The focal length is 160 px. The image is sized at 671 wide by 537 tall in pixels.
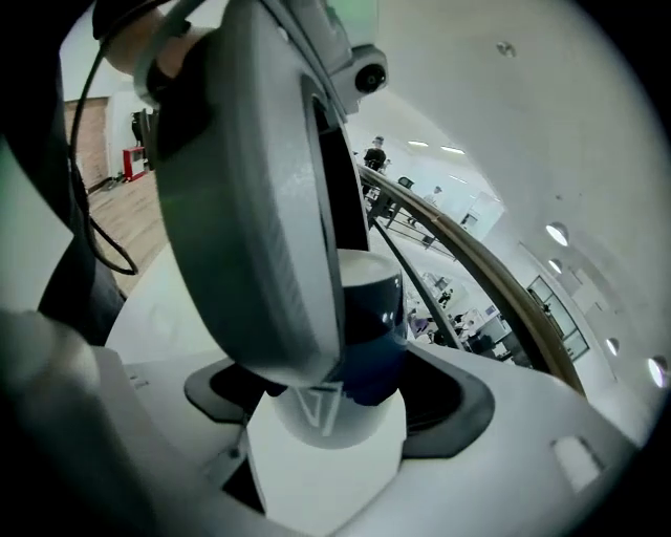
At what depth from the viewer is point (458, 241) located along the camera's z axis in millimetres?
401

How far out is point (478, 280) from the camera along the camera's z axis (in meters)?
0.343

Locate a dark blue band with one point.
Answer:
[376,324]
